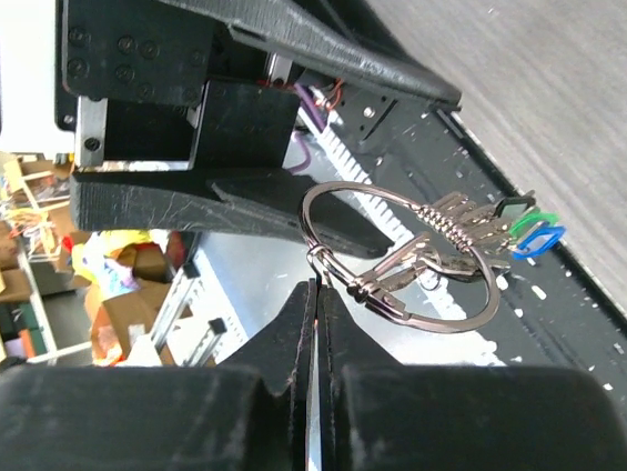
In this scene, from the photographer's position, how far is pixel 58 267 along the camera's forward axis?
2.842 meters

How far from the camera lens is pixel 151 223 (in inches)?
6.77

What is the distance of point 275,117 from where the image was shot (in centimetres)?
20.1

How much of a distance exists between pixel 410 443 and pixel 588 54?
0.376m

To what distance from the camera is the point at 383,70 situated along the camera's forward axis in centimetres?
13.6

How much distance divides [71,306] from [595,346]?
324.1 centimetres

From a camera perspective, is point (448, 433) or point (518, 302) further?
point (518, 302)

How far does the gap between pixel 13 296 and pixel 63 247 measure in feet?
1.530

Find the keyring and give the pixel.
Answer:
(424, 323)

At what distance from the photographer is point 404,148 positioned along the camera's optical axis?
442mm

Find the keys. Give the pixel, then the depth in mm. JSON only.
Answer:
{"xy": [456, 222], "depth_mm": 194}

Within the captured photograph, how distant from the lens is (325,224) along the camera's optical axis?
17.0 centimetres

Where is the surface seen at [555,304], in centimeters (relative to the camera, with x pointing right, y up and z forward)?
(20.4, -5.8, 35.8)

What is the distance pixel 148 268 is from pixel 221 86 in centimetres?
249.3

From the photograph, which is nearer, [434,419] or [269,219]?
[434,419]

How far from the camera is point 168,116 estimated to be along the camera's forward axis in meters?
0.186

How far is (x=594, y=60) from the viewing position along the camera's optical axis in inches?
12.44

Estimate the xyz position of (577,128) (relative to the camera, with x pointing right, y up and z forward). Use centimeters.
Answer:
(20.5, 8.3, 32.9)

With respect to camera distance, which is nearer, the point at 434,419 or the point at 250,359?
the point at 434,419
